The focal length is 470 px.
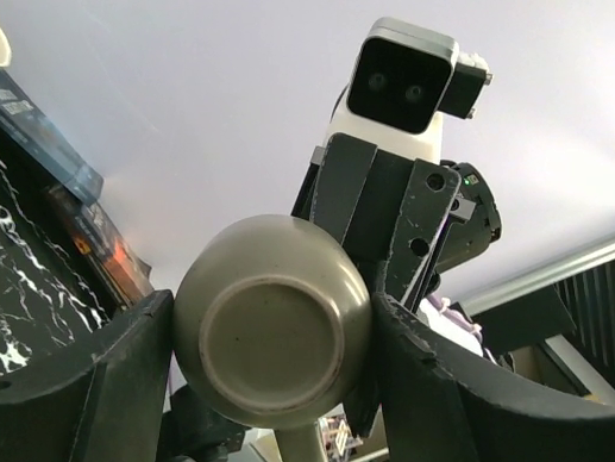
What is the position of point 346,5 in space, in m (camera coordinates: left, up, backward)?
(-0.051, 0.300, -0.625)

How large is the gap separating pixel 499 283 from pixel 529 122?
295 mm

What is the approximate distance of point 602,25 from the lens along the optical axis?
664 millimetres

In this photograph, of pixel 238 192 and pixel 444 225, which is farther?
pixel 238 192

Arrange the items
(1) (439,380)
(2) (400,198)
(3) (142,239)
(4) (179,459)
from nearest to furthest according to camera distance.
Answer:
1. (1) (439,380)
2. (2) (400,198)
3. (4) (179,459)
4. (3) (142,239)

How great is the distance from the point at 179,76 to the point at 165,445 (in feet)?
1.559

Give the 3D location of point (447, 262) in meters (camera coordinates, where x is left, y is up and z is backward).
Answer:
(-0.092, -0.021, -0.311)

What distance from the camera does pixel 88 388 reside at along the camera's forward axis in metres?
0.072

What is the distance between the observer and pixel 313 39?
0.641 metres

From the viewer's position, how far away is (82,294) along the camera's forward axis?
0.570 m

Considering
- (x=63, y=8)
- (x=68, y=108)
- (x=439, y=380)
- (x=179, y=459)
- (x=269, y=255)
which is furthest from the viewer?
(x=68, y=108)

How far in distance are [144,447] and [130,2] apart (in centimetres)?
63.3

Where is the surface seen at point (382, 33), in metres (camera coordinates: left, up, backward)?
(-0.033, 0.087, -0.208)

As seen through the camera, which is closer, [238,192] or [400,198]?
[400,198]

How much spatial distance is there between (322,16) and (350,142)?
1.605ft

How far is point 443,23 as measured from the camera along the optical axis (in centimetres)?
64.6

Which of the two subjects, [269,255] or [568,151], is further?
[568,151]

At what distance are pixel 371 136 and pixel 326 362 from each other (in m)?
0.132

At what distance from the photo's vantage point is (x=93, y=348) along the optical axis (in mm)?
91

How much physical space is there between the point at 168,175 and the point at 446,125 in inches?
16.82

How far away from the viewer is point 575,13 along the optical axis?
65.2cm

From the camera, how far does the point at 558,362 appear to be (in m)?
3.811

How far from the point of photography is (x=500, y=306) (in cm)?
90.6
